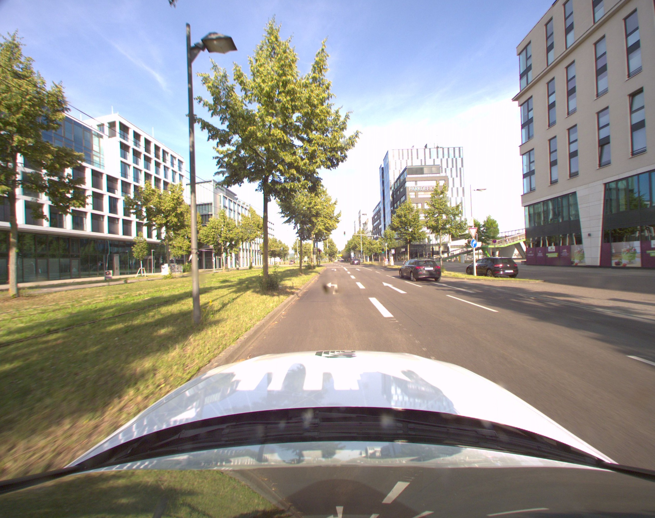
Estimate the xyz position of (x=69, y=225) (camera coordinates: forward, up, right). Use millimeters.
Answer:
(34456, 4383, -36971)

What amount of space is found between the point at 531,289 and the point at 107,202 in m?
55.5

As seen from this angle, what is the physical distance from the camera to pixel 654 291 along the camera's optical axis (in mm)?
9761

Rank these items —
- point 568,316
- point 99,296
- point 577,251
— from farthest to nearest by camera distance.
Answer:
1. point 577,251
2. point 99,296
3. point 568,316

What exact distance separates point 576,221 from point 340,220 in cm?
2322

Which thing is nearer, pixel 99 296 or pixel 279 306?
pixel 279 306

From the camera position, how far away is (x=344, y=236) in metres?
44.2

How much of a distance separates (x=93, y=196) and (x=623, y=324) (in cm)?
2136

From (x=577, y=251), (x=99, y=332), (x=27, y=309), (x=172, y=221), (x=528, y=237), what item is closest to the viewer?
(x=99, y=332)

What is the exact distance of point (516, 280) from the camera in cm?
1433

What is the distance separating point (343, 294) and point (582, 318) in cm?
707

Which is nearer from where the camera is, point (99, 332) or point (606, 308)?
point (99, 332)

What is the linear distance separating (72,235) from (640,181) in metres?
62.0

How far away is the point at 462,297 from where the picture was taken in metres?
9.20

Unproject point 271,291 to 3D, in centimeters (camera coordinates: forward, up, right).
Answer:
(1007, -138, -248)

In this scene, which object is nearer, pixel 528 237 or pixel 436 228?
pixel 436 228

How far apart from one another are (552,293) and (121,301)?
16.9 meters

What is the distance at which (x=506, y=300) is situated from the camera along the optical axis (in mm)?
8413

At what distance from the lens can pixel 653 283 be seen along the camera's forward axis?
11.8 m

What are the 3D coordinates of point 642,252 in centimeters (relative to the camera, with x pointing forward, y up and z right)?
(1765, 35, 2236)

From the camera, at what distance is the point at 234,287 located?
1365 centimetres

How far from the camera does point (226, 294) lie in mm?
10743

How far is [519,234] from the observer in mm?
53425
